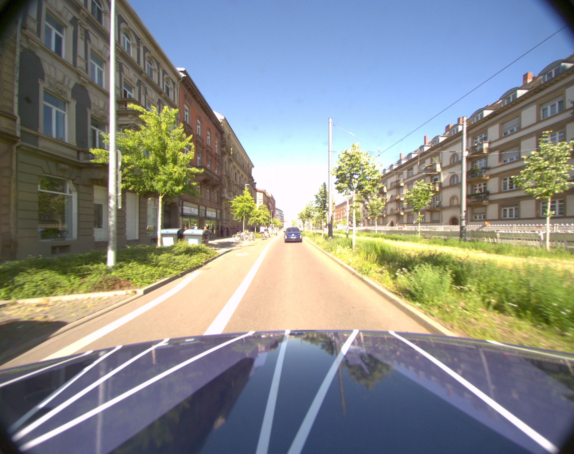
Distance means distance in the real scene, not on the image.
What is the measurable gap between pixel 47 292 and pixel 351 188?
37.8ft

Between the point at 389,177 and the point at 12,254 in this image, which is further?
the point at 389,177

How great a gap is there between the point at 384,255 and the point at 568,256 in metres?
9.50

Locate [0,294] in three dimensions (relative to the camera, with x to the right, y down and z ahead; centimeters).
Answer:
(-597, 134, 419)

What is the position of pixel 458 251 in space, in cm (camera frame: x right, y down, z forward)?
(1093, 144, 1296)

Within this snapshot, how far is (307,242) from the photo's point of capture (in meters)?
21.2

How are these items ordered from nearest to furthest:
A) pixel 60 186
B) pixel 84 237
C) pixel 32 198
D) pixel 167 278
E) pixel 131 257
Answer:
pixel 167 278 → pixel 131 257 → pixel 32 198 → pixel 84 237 → pixel 60 186

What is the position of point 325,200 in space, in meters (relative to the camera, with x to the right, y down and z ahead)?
(3.70, -2.84, 20.00)

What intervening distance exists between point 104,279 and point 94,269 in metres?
1.00

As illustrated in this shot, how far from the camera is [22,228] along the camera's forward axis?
8396mm

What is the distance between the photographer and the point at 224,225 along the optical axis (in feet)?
109

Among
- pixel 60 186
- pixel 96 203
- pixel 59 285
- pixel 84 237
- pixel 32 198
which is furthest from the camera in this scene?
pixel 60 186

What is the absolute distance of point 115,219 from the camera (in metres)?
12.8

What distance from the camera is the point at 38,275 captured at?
5.14 m

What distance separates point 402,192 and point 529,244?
3626 centimetres

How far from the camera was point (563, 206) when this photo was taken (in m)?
18.1

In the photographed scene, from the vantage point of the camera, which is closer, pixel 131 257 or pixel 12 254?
pixel 131 257

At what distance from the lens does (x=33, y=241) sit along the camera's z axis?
28.8 ft

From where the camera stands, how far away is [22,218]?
839 centimetres

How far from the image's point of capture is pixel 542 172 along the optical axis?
10711mm

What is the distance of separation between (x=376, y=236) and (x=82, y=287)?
27.0 meters

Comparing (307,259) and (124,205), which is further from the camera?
(124,205)

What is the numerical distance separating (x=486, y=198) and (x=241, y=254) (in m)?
30.9
